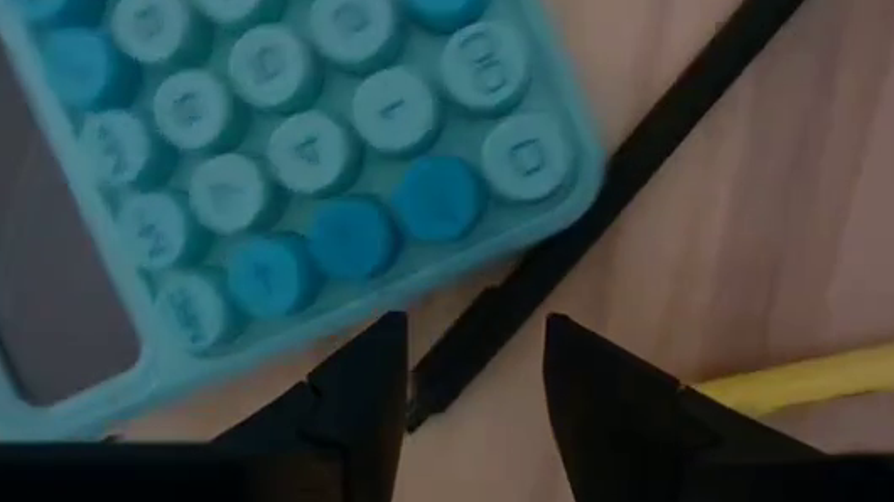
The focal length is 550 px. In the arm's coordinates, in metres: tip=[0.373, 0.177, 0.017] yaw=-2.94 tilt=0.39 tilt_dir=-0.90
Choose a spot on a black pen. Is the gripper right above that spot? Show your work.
Black pen: pixel (618, 179)
Going straight down, the gripper lands at: (493, 329)
Error right in the picture ≈ 0.028 m
Error up in the picture ≈ 0.035 m
Picture right, in the arm's axes = (cos(yaw), sin(yaw)) = (cos(-2.94), sin(-2.94)) = (-0.980, -0.200)
Picture up, in the arm's axes = (-sin(yaw), cos(yaw)) = (0.200, -0.980)
Move = error right * picture right + error up * picture up = 0.028 * (-0.980, -0.200) + 0.035 * (0.200, -0.980) = (-0.020, -0.040) m
Target = tip + move = (0.373, 0.177) + (-0.020, -0.040) = (0.353, 0.137) m
Length of the move = sqrt((-0.020)^2 + (-0.040)^2) = 0.045 m
Lined up (within 0.02 m)? 0.045 >= 0.02, so no
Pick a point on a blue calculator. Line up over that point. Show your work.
Blue calculator: pixel (231, 162)
Going straight down, the gripper lands at: (493, 329)
Error right in the picture ≈ -0.053 m
Error up in the picture ≈ 0.037 m
Picture right, in the arm's axes = (cos(yaw), sin(yaw)) = (cos(-2.94), sin(-2.94)) = (-0.980, -0.200)
Picture up, in the arm's axes = (-sin(yaw), cos(yaw)) = (0.200, -0.980)
Move = error right * picture right + error up * picture up = -0.053 * (-0.980, -0.200) + 0.037 * (0.200, -0.980) = (0.059, -0.026) m
Target = tip + move = (0.373, 0.177) + (0.059, -0.026) = (0.432, 0.151) m
Length of the move = sqrt(0.059^2 + (-0.026)^2) = 0.064 m
Already lined up (within 0.02 m)? 0.064 >= 0.02, so no
